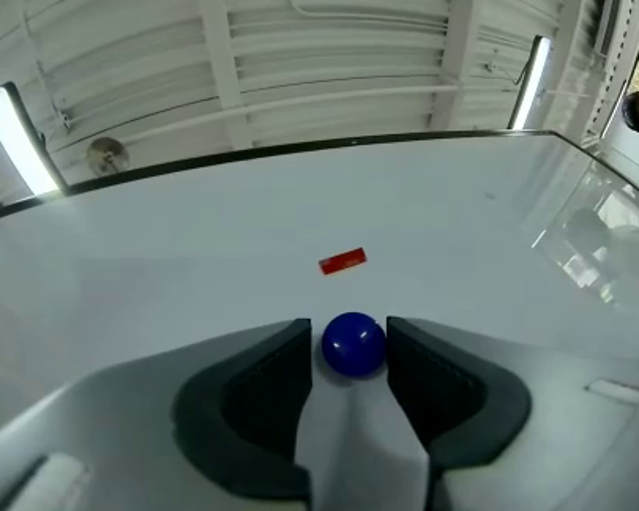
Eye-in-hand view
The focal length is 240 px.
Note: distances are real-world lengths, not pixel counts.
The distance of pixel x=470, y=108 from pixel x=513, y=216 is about 86.2 inches.
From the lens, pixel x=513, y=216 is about 6.3 inches away.
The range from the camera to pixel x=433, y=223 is 6.2 inches.
